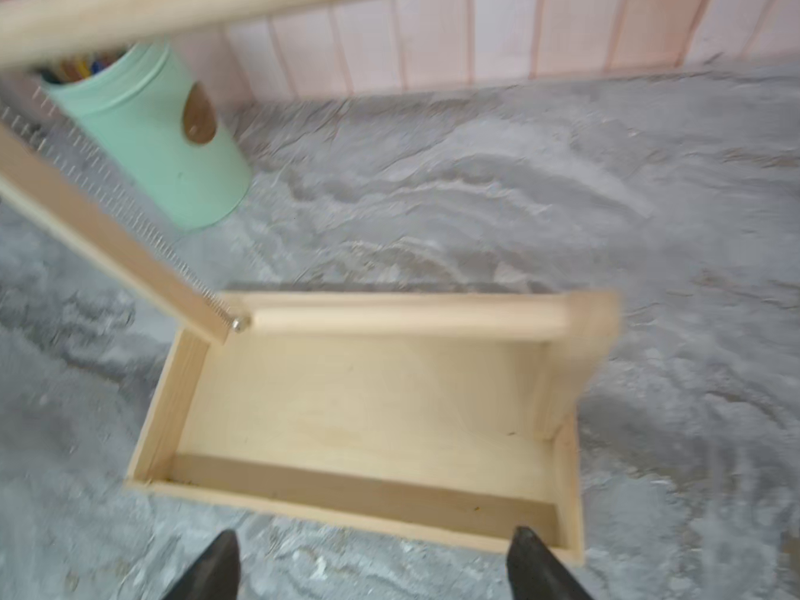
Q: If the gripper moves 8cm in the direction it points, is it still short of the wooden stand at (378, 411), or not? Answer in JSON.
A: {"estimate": true}
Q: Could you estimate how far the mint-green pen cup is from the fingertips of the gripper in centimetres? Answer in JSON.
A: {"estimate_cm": 37.4}
